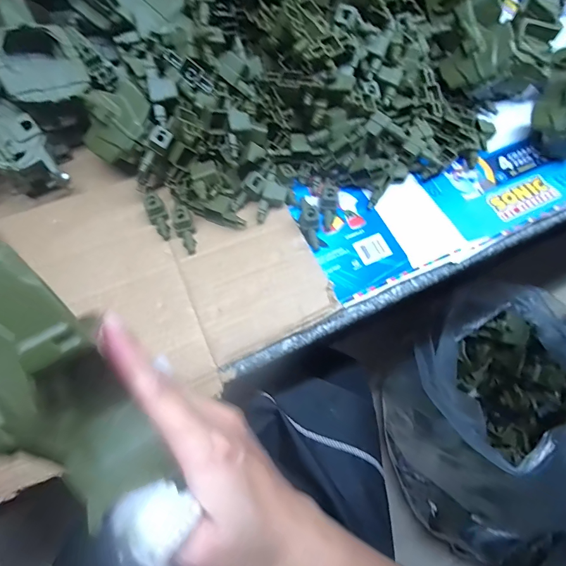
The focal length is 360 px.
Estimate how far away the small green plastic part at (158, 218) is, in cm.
37.8
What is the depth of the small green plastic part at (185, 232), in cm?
37.5
